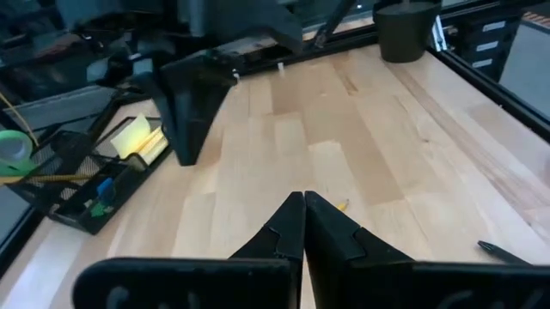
Input: how far till the fingertips are even with the black organizer at pixel (79,201)
Measure in millimeters. Use a full sentence.
Output: In the gripper's forward direction, the gap from the tips to the black organizer at pixel (79,201) measures 265 mm.
Input: Would lining up on the black organizer at pixel (79,201) mean heading right? Return a boolean.
Output: false
